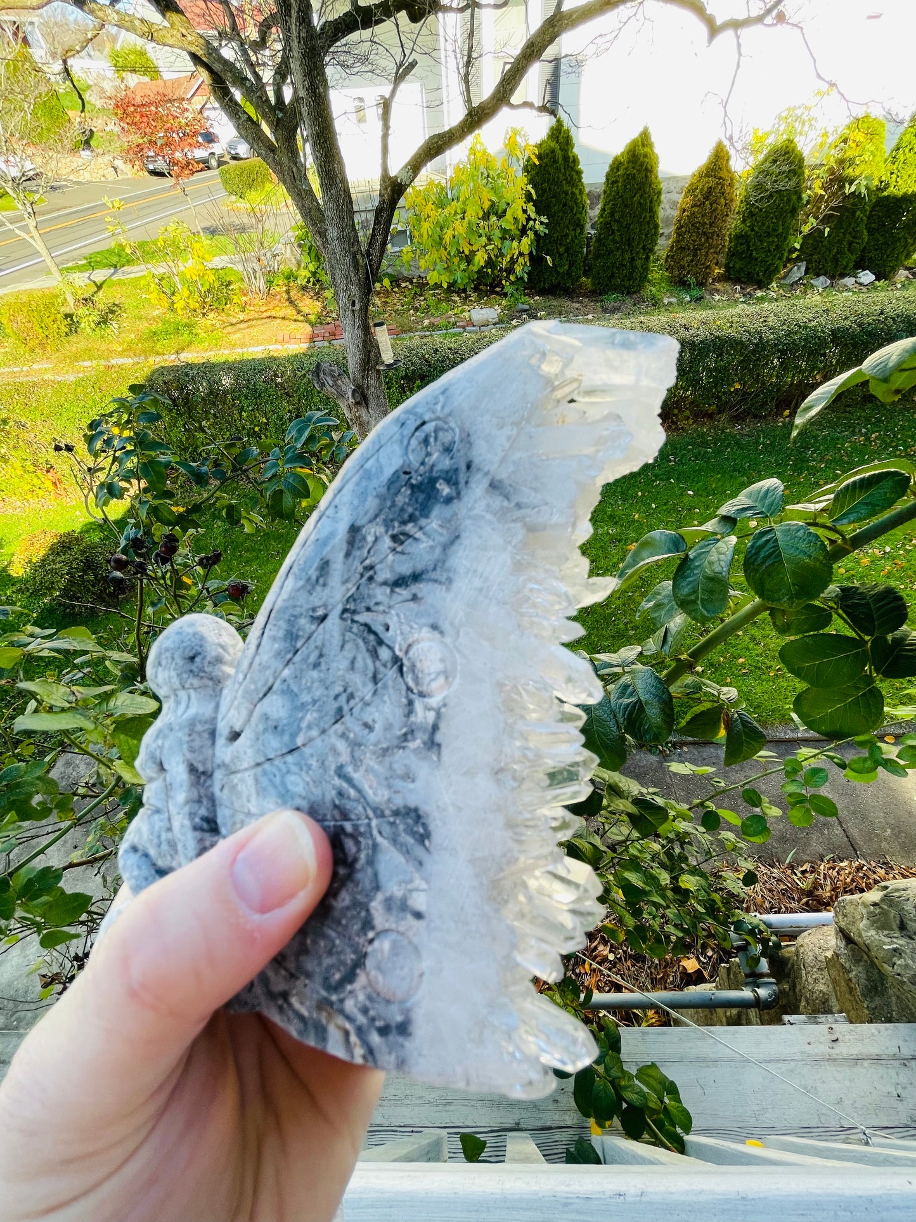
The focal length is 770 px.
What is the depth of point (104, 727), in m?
0.853
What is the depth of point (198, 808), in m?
0.693
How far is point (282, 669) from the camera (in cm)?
66.6
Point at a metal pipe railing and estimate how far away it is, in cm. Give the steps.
Location: (722, 997)
Edges: (582, 1007), (832, 924)
Size in pixels = √((832 − 582)² + (1007 − 924)²) = 263 px
Actual size ≈ 45.0 cm
Distance from the camera = focal length × actual size ÷ size in pixels = 770 × 45.0 ÷ 263 = 131.7 cm
